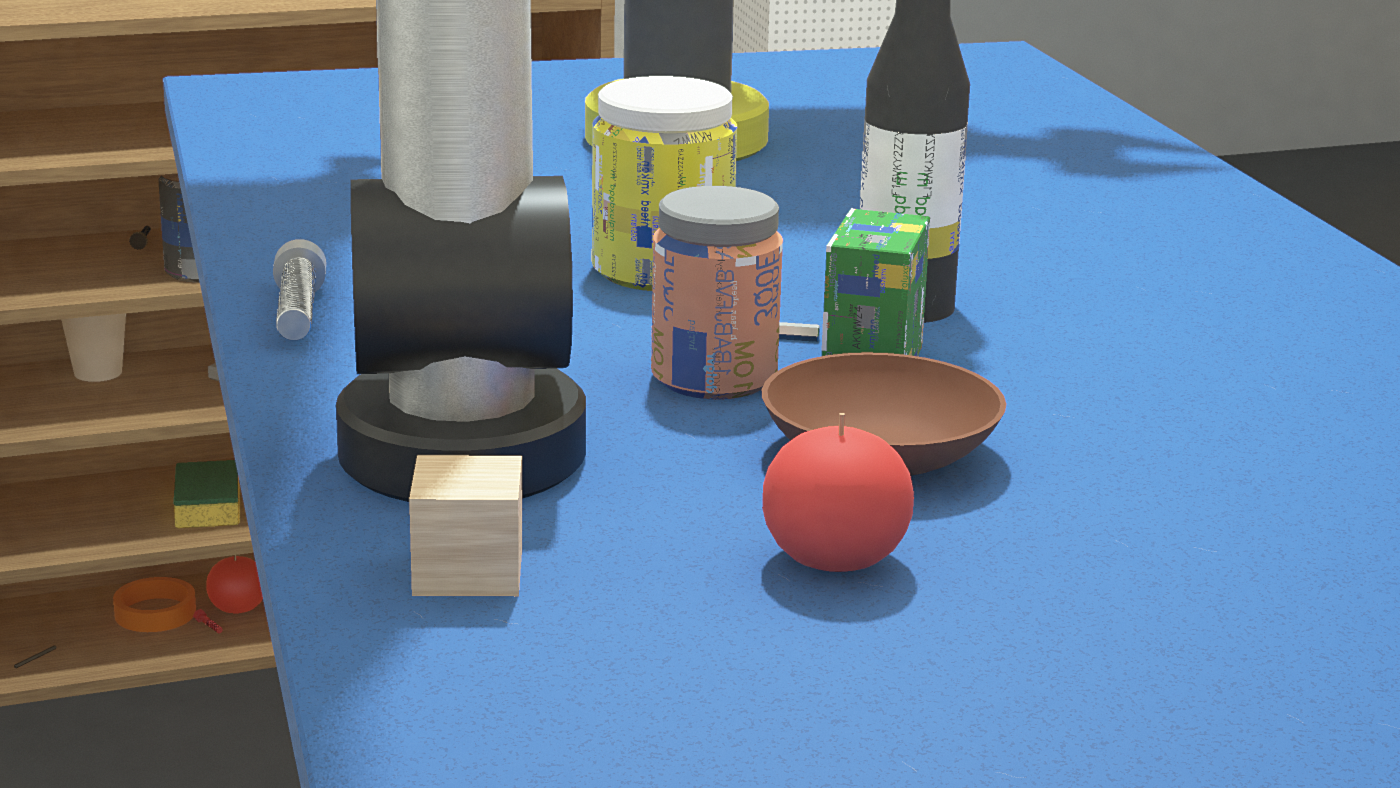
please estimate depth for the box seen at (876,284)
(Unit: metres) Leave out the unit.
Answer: 1.23
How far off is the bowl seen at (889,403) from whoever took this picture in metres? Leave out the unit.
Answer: 1.21
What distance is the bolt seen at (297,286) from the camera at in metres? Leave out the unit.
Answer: 1.31
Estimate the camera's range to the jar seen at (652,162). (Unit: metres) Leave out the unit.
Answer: 1.36
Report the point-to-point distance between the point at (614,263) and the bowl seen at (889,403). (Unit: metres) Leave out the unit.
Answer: 0.25
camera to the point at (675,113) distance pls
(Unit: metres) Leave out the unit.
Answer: 1.35
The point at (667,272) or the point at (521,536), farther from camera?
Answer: point at (667,272)
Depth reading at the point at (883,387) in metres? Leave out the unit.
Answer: 1.21
